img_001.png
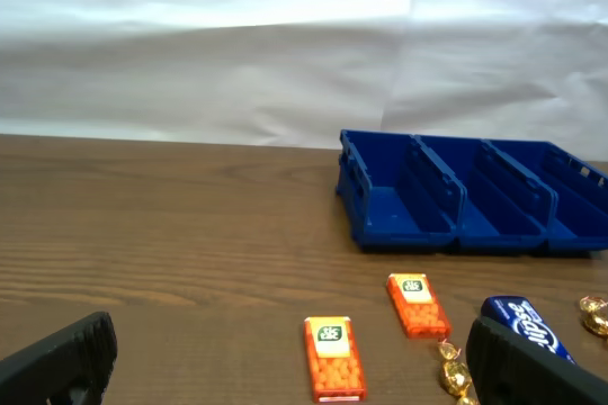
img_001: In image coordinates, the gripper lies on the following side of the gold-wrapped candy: left.
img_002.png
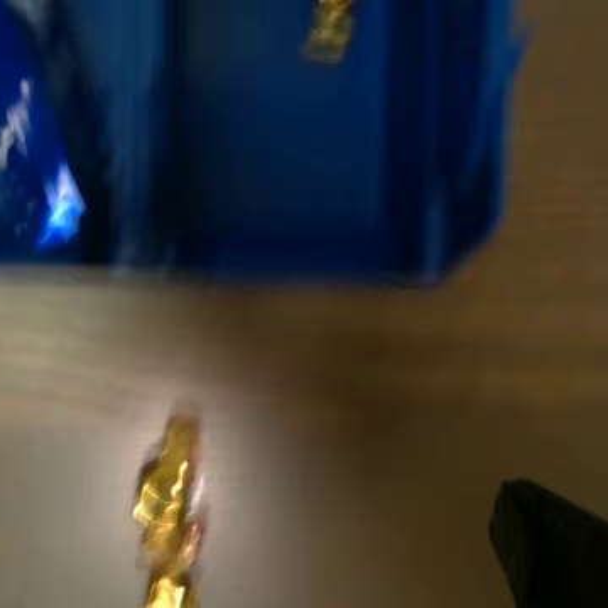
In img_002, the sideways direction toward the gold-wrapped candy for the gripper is left.
